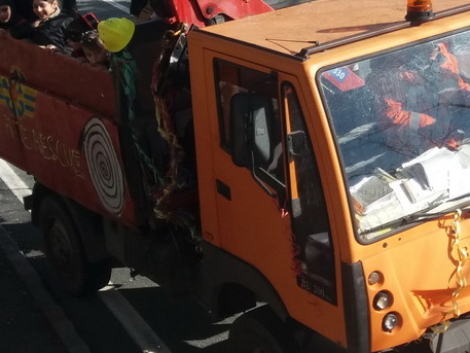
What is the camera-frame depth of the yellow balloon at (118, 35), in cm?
480.9
